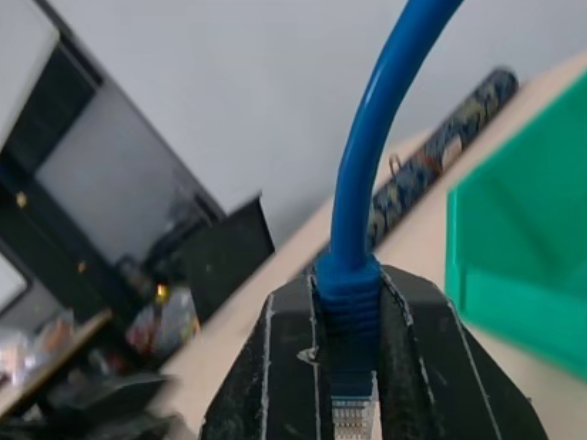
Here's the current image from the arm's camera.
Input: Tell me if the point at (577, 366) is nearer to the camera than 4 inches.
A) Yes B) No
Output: B) No
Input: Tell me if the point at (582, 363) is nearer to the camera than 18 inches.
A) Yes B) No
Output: A) Yes
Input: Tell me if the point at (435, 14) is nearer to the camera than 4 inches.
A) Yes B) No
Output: A) Yes
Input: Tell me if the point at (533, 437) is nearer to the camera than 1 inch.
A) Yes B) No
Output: B) No
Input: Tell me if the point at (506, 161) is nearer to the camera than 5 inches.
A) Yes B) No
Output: B) No
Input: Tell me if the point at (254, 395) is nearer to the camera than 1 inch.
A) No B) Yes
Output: A) No
